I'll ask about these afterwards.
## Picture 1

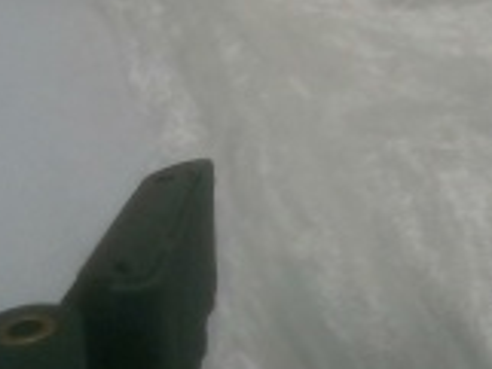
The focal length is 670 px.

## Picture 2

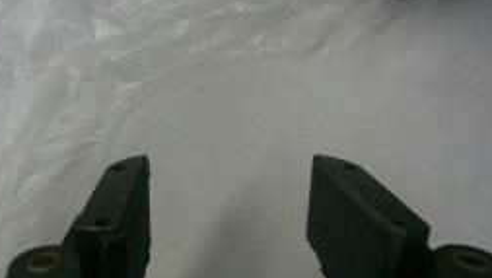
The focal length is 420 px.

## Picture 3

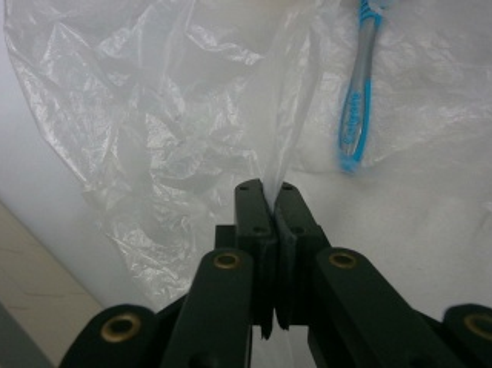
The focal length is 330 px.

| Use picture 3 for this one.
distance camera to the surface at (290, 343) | 13.4 cm |
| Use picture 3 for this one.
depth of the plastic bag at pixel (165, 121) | 18.4 cm |
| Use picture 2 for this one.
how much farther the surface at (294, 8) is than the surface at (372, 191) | 9.8 cm |
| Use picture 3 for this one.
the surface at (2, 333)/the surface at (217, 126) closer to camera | the surface at (2, 333) |
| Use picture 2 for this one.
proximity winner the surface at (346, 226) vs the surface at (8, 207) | the surface at (346, 226) |
